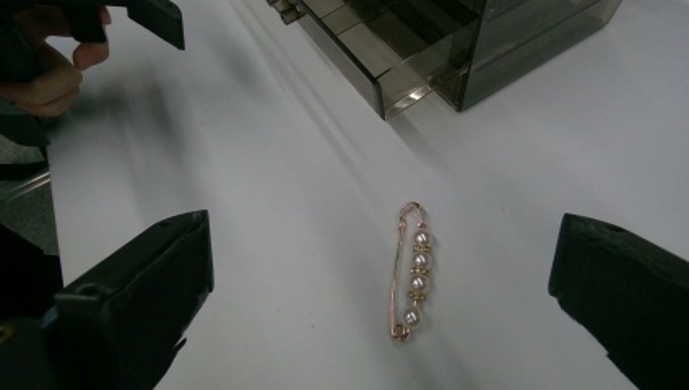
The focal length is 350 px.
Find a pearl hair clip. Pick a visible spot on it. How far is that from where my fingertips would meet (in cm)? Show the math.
Where the fingertips would meet: pixel (371, 215), depth ≈ 11.2 cm
Pearl hair clip: pixel (400, 329), depth ≈ 18.4 cm
Forward = object depth - fingertip depth = 18.4 - 11.2 = 7.2 cm
Right of the fingertips ≈ 2.1 cm
Down from the fingertips ≈ 6.3 cm
Total distance = √(forward² + right² + down²) = √(7.2² + 2.1² + 6.3²) = 9.8 cm
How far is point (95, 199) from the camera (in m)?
0.255
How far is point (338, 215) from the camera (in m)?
0.219
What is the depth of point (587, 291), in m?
0.076
